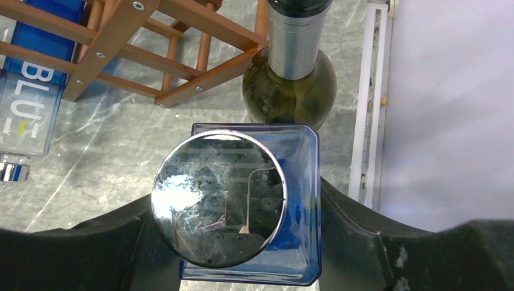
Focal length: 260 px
Input: Down or up in the picture: which way must the wine rack at column 206, row 23 go to end up at the green bottle at column 290, row 91?
Output: Down.
Input: Toward which side edge of the image should the wine rack at column 206, row 23 be moved to line up with the gripper?
Output: Right.
Input: The green bottle at column 290, row 91: which way does the wine rack at column 206, row 23 have to move to get there, right or left?
Output: Right.
